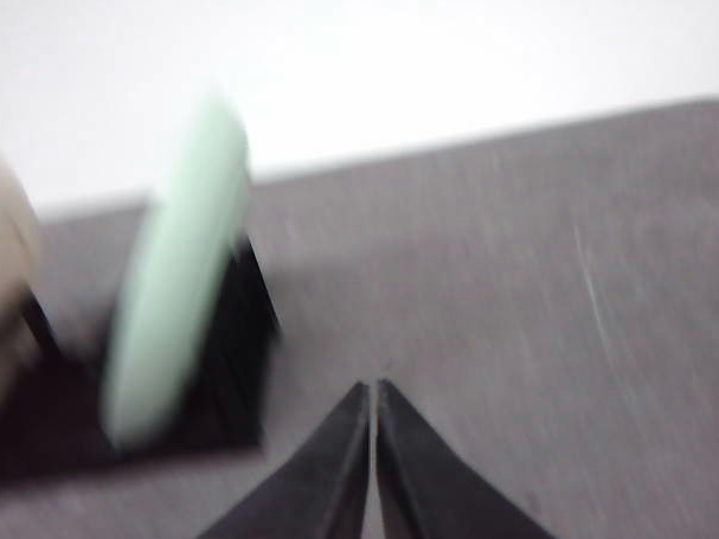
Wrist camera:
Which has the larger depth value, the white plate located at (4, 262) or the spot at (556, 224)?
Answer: The spot at (556, 224) lies farther out.
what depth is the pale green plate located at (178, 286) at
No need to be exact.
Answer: Maybe 242 millimetres.
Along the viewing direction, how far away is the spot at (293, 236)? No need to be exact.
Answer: It's roughly 571 millimetres from the lens.
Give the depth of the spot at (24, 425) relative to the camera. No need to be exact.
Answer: It's 379 millimetres away.
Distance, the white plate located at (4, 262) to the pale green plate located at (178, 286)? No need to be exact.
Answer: Just about 196 millimetres.
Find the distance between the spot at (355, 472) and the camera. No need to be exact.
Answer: About 88 millimetres.
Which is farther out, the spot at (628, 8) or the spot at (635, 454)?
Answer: The spot at (628, 8) is farther.
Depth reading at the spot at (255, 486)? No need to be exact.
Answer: The depth is 300 millimetres.
